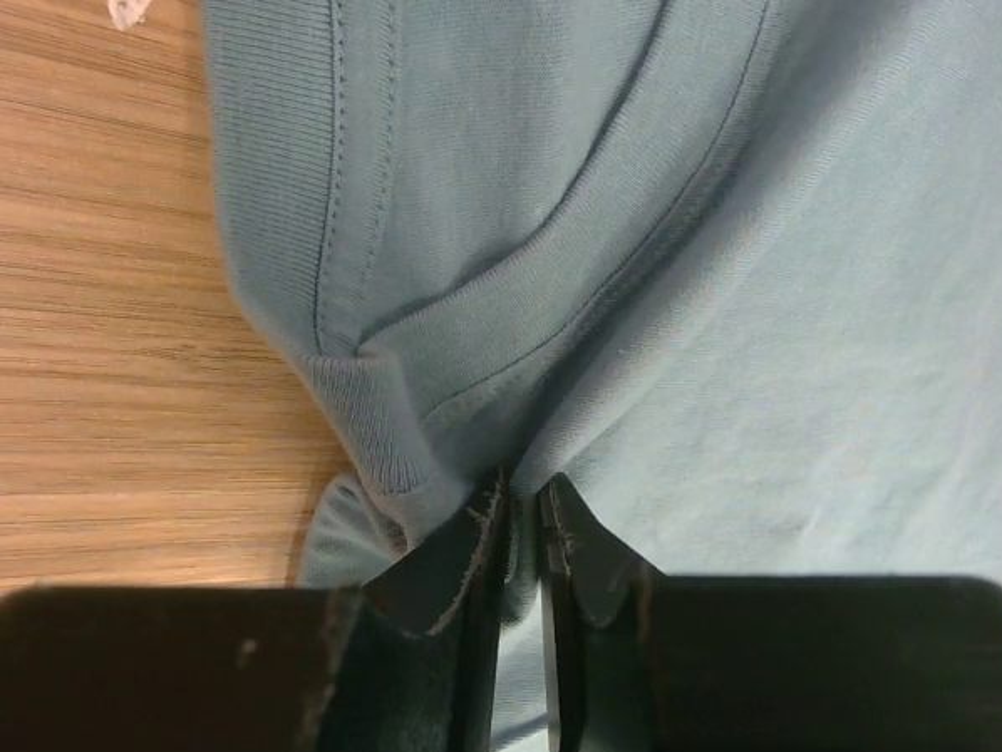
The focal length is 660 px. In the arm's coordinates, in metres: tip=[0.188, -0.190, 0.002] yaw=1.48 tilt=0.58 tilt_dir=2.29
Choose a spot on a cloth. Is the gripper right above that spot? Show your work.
Cloth: at (721, 260)
Spot straight below the gripper: (522, 486)
Offset right in the picture ≈ 0.042 m
Offset up in the picture ≈ 0.049 m
Picture right, in the arm's axes = (cos(yaw), sin(yaw)) = (cos(1.48), sin(1.48)) = (0.091, 0.996)
Picture up, in the arm's axes = (-sin(yaw), cos(yaw)) = (-0.996, 0.091)
Move = offset right × picture right + offset up × picture up = 0.042 × (0.091, 0.996) + 0.049 × (-0.996, 0.091) = (-0.045, 0.046) m
Goal = tip + move = (0.188, -0.190) + (-0.045, 0.046) = (0.143, -0.144) m
Length of the move = √((-0.045)² + 0.046²) = 0.064 m
Lined up (within 0.02 m)? 0.064 ≥ 0.02, so no
